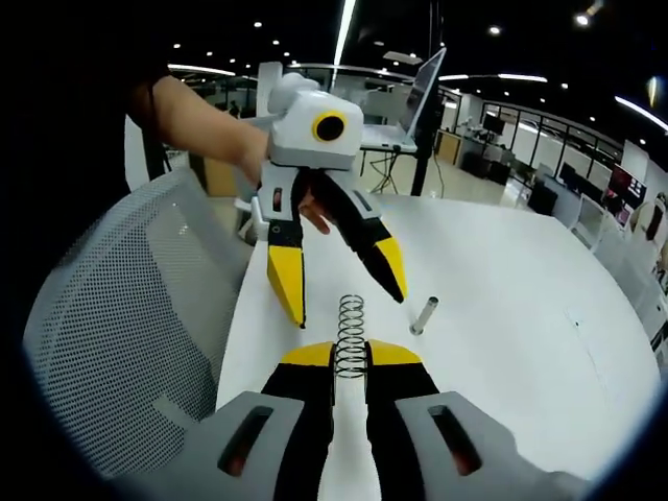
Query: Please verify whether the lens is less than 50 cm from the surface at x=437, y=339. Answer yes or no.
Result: Yes
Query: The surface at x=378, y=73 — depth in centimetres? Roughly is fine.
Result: 443 cm
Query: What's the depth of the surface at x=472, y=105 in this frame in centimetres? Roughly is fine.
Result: 458 cm
